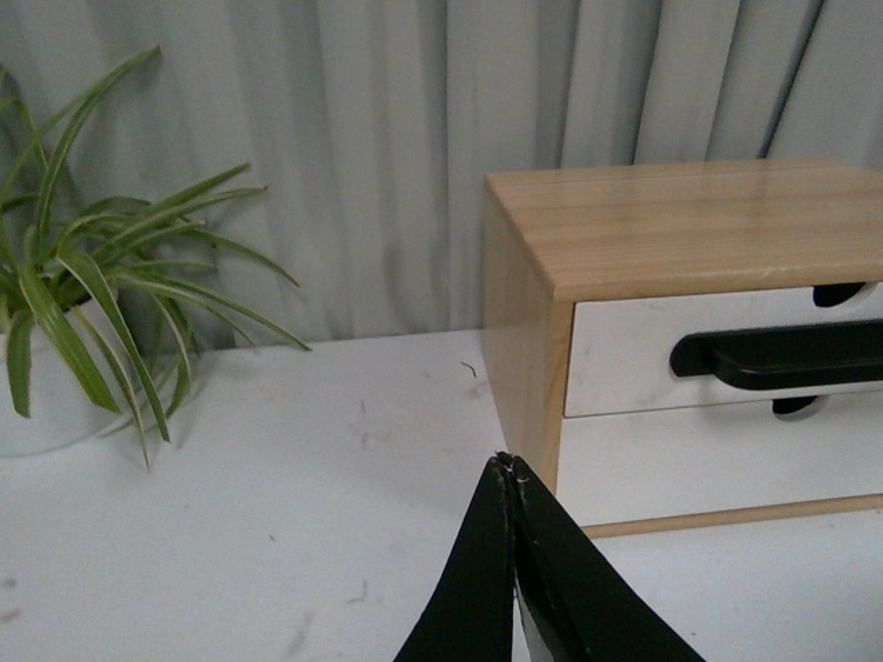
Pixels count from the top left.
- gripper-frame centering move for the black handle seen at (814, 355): Right: 20.3 centimeters; down: 9.3 centimeters.
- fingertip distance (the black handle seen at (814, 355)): 29.0 centimeters.
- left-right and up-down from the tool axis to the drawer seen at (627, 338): Right: 9.9 centimeters; down: 9.0 centimeters.
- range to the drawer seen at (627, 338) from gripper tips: 23.9 centimeters.
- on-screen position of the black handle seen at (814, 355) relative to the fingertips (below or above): Above.
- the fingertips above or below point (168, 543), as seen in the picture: Above.
